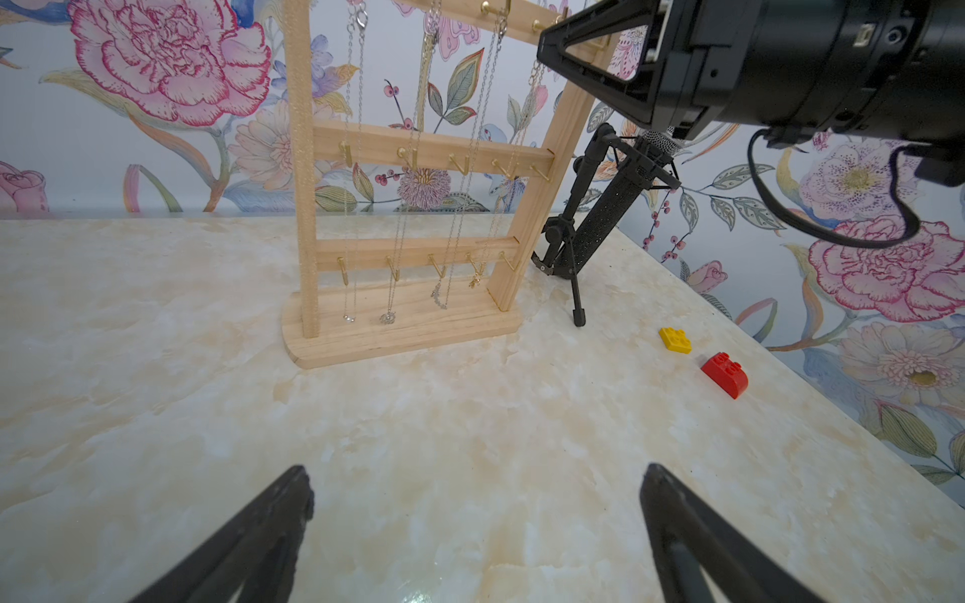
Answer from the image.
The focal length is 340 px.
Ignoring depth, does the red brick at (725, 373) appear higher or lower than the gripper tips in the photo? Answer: Higher.
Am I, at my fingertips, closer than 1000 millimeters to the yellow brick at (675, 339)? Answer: Yep.
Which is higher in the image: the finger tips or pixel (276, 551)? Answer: The finger tips.
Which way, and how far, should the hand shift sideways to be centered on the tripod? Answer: Right: 168 millimeters.
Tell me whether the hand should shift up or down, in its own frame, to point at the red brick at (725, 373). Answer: Down.
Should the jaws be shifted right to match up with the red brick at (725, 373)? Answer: Yep.
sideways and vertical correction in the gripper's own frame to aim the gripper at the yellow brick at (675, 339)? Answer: Right: 262 millimeters and down: 166 millimeters.
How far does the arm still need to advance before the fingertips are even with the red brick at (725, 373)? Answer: 267 millimeters.
